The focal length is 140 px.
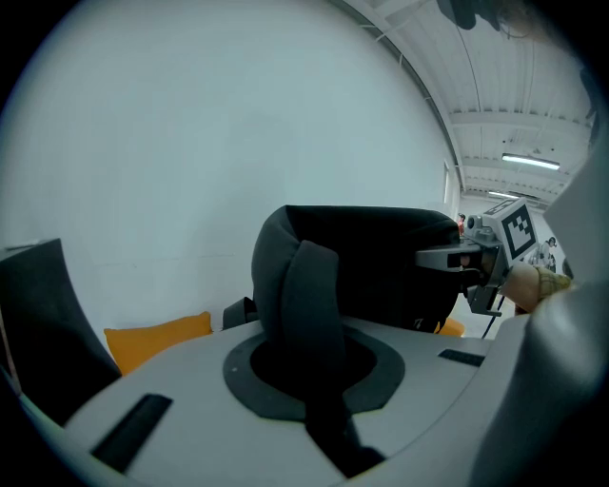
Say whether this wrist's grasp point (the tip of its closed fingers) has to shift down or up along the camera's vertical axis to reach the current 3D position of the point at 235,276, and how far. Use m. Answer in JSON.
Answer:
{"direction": "down", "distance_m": 0.060}

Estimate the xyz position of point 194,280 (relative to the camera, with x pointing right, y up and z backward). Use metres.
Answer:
(-0.349, -0.118, -0.379)

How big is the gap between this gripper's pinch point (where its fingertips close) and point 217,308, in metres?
0.488

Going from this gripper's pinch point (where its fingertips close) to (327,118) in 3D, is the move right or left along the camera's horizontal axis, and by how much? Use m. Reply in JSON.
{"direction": "right", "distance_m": 0.083}

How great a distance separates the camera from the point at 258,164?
40.5cm

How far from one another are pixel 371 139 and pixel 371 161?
0.407ft

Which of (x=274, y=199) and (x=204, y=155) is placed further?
(x=274, y=199)

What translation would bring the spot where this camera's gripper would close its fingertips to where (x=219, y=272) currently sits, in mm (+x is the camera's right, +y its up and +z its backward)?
(-286, -43, -309)

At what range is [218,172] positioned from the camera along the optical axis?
1.156 ft

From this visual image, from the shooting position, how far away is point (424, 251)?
0.155 metres

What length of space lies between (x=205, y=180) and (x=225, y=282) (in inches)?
12.74

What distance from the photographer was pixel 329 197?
1.882ft

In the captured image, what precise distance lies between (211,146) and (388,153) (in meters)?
0.917

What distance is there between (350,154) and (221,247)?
64.9 centimetres

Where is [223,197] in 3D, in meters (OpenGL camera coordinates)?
(-0.242, 0.134, -0.378)

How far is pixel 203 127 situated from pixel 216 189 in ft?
0.628

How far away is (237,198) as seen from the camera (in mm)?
400

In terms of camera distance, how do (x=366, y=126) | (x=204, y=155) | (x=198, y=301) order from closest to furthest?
(x=204, y=155) → (x=198, y=301) → (x=366, y=126)

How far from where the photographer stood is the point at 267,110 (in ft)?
1.204

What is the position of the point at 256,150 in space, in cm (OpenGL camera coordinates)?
(-15.3, 28.7, -39.0)

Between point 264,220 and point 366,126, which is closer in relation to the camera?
point 264,220

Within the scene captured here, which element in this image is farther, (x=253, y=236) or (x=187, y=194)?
(x=253, y=236)

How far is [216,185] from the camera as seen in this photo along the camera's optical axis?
1.178ft

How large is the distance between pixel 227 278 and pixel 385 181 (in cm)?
94.1

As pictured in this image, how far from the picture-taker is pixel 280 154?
431 mm

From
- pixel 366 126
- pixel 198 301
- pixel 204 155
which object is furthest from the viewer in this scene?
pixel 366 126

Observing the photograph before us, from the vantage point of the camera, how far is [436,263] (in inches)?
5.57
